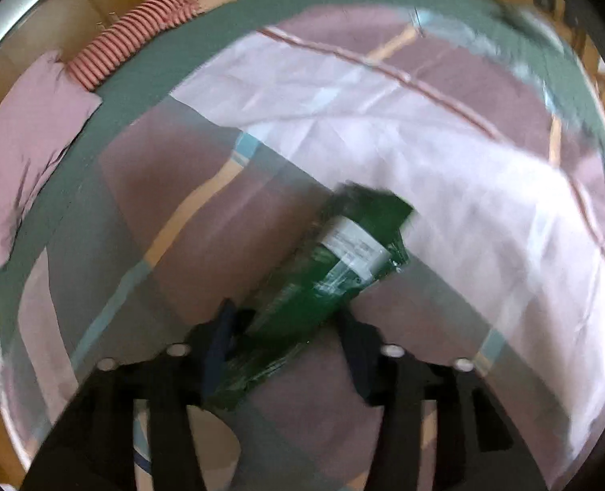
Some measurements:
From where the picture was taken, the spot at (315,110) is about 169 millimetres away.
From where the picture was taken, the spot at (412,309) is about 116 millimetres away.
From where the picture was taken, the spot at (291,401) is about 110 millimetres away.
